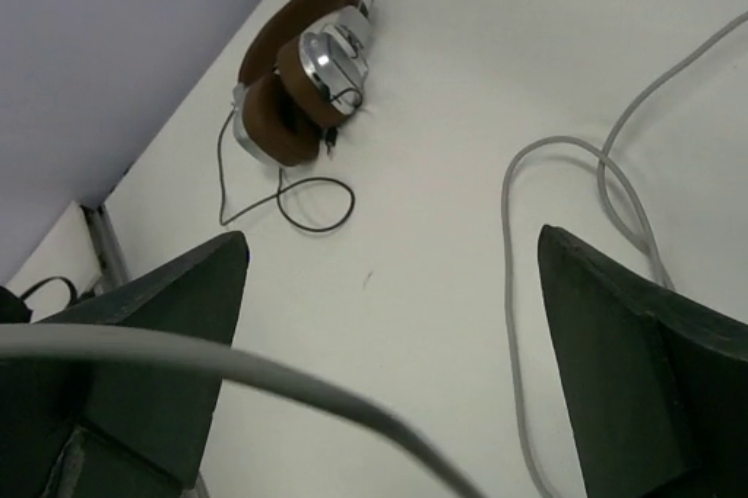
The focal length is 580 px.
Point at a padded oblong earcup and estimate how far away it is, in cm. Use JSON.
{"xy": [278, 126], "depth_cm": 46.4}
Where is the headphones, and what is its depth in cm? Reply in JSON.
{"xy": [303, 69], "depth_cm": 45.3}
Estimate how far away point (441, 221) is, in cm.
38.8
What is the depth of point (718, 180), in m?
0.294
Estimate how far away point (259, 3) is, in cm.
77.2
